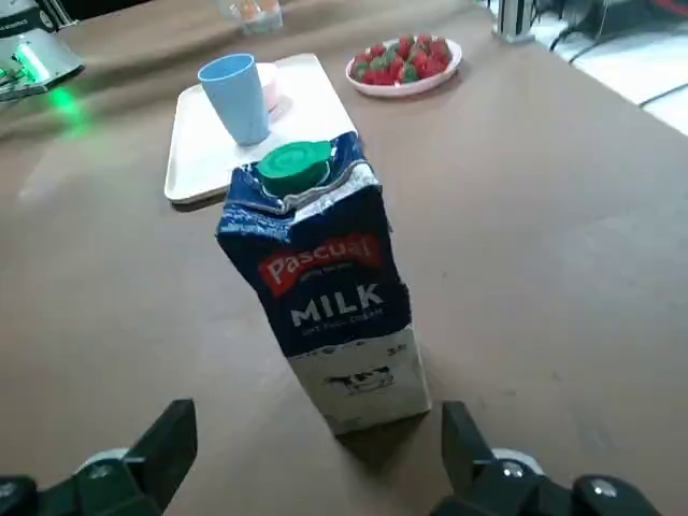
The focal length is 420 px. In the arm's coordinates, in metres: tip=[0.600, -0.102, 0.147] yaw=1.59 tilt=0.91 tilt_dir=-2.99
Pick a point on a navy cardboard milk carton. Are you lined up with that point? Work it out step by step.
Navy cardboard milk carton: at (304, 233)
Where the gripper would land if lowered straight down: (374, 509)
Gap right in the image ≈ 0.000 m
Gap up in the image ≈ 0.051 m
Image right, in the arm's axes = (cos(yaw), sin(yaw)) = (cos(1.59), sin(1.59)) = (-0.019, 1.000)
Image up, in the arm's axes = (-sin(yaw), cos(yaw)) = (-1.000, -0.019)
Move = gap right * image right + gap up * image up = 0.000 * (-0.019, 1.000) + 0.051 * (-1.000, -0.019) = (-0.051, -0.001) m
Target = tip + move = (0.600, -0.102) + (-0.051, -0.001) = (0.549, -0.103) m
Distance to move = sqrt((-0.051)^2 + (-0.001)^2) = 0.051 m
Lined up (within 0.02 m)? 0.051 >= 0.02, so no
